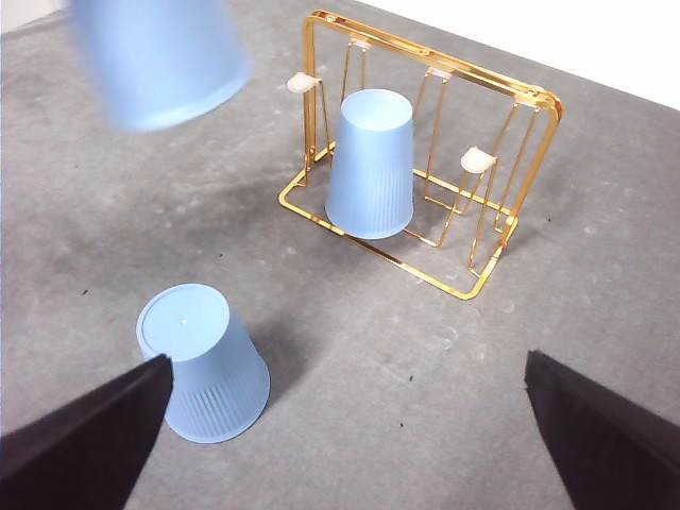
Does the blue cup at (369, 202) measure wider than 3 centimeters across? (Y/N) Y
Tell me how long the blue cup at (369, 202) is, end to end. Around 4.9 inches, longest side.
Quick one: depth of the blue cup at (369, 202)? It's roughly 15.9 inches from the lens.
